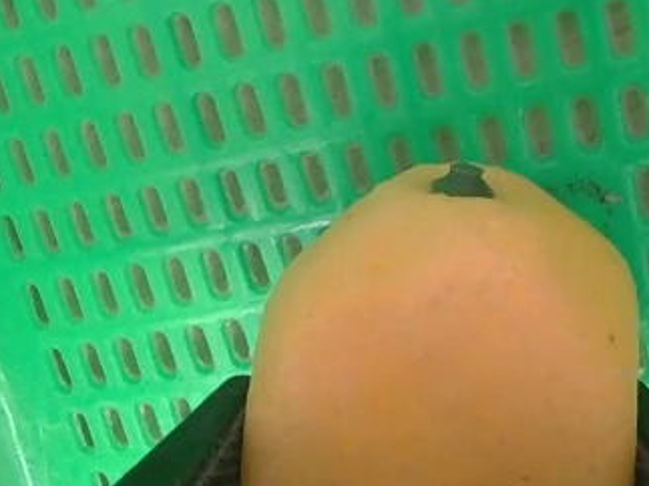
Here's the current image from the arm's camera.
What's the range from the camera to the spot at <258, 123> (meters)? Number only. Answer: 0.120
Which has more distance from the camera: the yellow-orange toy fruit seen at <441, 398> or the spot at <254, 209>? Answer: spot at <254, 209>
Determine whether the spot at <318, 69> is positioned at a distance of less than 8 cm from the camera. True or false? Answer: False
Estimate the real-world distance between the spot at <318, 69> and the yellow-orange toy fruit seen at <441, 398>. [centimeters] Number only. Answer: 5.4
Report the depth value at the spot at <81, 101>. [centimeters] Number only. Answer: 12.5
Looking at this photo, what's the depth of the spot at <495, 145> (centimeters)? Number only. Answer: 11.2
